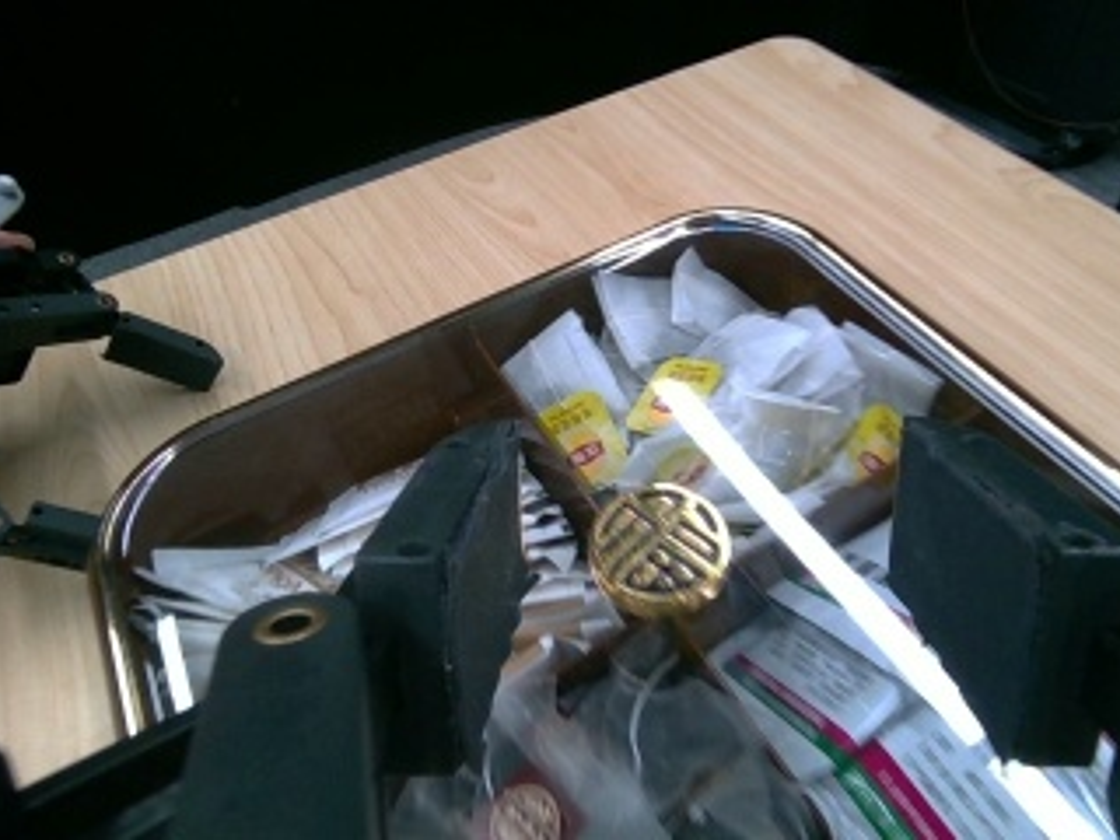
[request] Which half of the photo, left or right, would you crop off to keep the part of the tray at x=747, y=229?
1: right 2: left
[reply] 2
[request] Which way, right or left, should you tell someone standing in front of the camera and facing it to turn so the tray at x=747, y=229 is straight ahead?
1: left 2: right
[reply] 1
